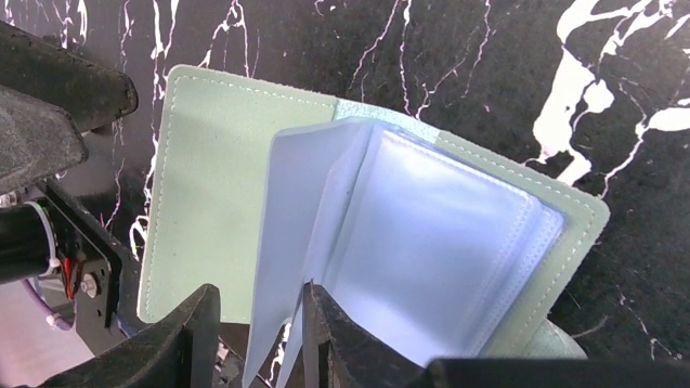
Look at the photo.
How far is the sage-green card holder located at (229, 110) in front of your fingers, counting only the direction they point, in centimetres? That'd be 6 centimetres.
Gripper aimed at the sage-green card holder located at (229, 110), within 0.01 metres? No
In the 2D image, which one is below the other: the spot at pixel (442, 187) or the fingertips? The fingertips appear below the spot at pixel (442, 187) in the 2D image.
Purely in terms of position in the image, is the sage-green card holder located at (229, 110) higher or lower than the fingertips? In the image, the sage-green card holder located at (229, 110) appears higher than the fingertips.
